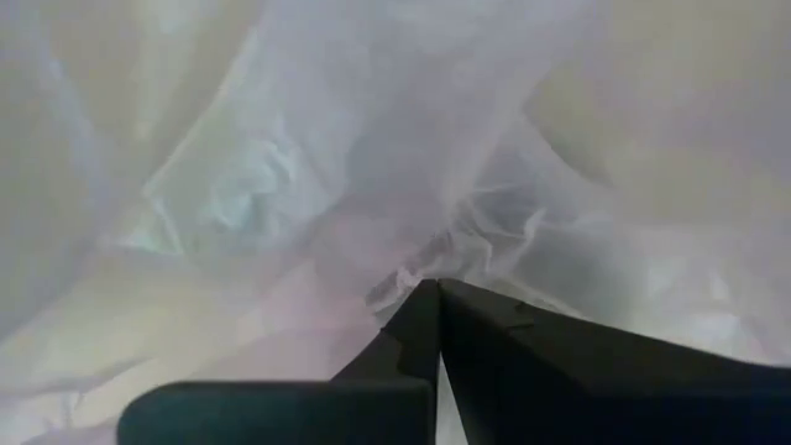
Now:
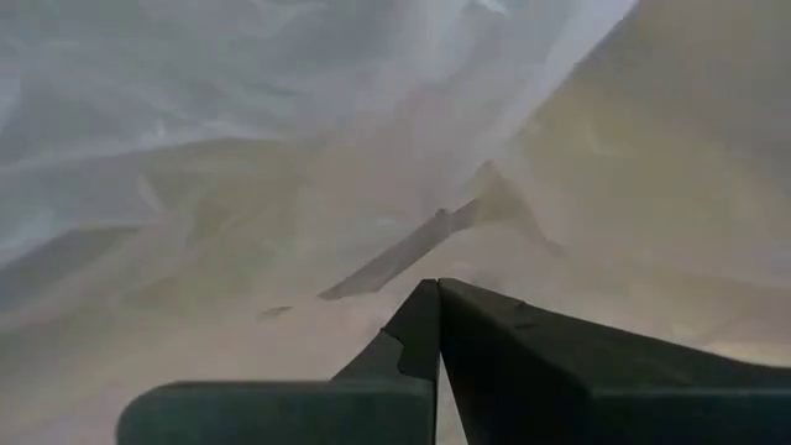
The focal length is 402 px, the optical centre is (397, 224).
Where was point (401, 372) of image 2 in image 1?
on the gripper
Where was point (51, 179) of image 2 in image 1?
out of view
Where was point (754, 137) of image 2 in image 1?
out of view
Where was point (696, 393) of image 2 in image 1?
on the gripper
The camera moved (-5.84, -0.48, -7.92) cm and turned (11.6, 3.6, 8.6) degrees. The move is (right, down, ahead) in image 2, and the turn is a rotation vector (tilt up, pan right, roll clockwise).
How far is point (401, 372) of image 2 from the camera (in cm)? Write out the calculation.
In image 1: it moves with the camera, so can't triangulate
Depth ≈ 5.9 cm
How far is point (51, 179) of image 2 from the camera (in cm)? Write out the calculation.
In image 1: out of view, so can't triangulate
Depth ≈ 21.3 cm
